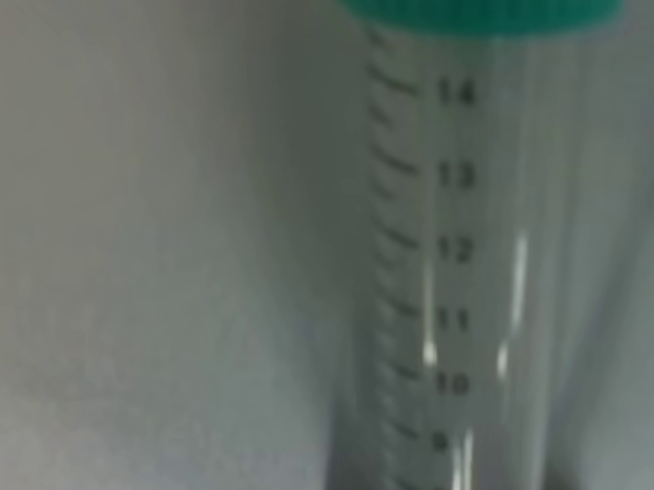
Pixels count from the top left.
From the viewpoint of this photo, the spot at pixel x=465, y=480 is 10.2 centimetres away.
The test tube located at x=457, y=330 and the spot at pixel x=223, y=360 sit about 2.5 centimetres from each other.
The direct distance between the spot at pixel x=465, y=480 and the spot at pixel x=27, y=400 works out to 4.5 centimetres.
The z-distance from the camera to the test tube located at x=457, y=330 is 9.7 centimetres.
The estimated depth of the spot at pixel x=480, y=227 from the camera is 9.4 centimetres.
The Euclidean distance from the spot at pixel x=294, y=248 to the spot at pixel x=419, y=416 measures 2.0 centimetres.
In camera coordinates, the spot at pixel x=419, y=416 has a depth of 10.1 centimetres.
